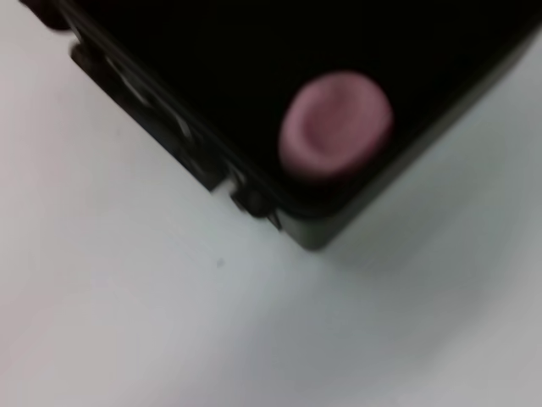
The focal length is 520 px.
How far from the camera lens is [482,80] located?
0.797ft

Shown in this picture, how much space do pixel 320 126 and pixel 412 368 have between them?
5.52 inches

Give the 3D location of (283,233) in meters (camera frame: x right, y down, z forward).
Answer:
(0.016, 0.021, 0.317)

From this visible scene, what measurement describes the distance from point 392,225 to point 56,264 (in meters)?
0.209

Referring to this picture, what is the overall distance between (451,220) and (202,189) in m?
0.152

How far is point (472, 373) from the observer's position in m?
0.283

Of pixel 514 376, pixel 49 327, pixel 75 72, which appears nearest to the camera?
pixel 514 376

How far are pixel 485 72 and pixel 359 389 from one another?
174mm

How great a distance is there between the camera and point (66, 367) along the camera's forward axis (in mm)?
314

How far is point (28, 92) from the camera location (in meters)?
0.380

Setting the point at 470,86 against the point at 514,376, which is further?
the point at 514,376

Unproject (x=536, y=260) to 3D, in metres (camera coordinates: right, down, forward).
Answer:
(0.158, 0.035, 0.300)

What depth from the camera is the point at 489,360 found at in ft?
0.933

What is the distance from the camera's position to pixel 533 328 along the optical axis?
0.287 meters

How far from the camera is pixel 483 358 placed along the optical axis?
0.936 feet

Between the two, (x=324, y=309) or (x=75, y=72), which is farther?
(x=75, y=72)

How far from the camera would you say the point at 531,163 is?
0.316 m

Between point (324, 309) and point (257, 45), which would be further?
point (257, 45)

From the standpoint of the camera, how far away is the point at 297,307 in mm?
305

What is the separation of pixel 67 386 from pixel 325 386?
0.494 feet

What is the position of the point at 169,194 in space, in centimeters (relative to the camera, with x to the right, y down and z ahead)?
(-5.6, -0.3, 33.6)

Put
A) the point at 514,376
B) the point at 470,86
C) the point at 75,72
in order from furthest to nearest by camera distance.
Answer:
the point at 75,72
the point at 514,376
the point at 470,86

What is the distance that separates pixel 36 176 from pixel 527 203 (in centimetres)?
30.9
